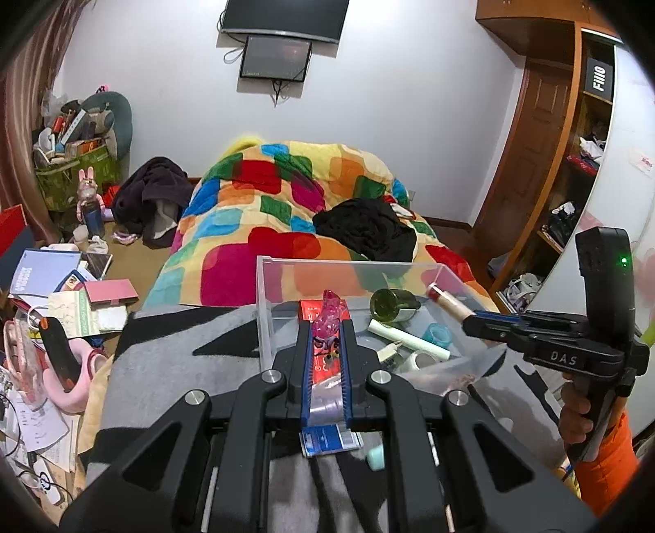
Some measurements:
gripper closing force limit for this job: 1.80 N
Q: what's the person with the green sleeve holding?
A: the sleeve is orange; they're holding a black handheld device
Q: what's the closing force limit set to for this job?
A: the closing force limit is 1.80 N.
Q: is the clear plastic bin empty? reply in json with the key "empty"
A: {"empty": false}
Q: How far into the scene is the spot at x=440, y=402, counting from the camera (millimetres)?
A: 65
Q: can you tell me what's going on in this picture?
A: a black gripper is holding a small shiny pink item over a clear plastic bin of odds and ends, in a cluttered bedroom with a colourful patchwork quilt on the bed.
